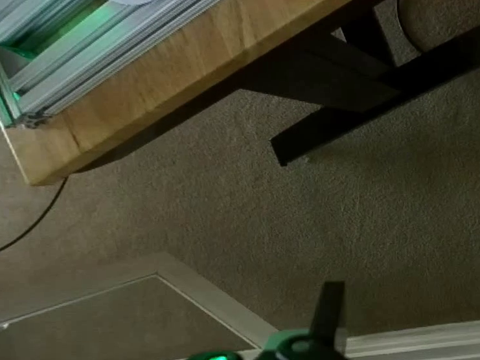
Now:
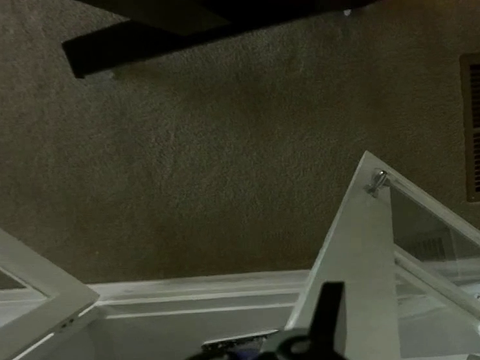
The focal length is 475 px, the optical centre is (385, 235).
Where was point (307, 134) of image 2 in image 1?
[478, 182]
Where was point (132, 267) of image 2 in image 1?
hidden
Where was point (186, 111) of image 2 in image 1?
[367, 180]
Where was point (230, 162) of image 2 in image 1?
[408, 220]
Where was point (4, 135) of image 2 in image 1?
[233, 222]
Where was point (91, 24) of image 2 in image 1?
[289, 121]
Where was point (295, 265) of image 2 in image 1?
out of view
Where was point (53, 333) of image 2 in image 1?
out of view
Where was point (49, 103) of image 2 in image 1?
[263, 191]
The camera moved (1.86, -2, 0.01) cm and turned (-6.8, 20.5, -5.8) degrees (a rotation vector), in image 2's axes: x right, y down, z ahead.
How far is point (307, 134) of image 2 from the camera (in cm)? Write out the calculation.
Same point in image 1: (478, 182)
Lens distortion: small
With the camera's turn undone = (478, 182) rotated by (6.8, -20.5, 5.8) degrees = (314, 125)
Disparity in y = 125 - 134 = -9 px, too small to triangulate
Depth by eye ≈ 112.1 cm
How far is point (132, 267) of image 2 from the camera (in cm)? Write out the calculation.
Same point in image 1: hidden, so can't triangulate
Depth by eye ≈ 120.4 cm
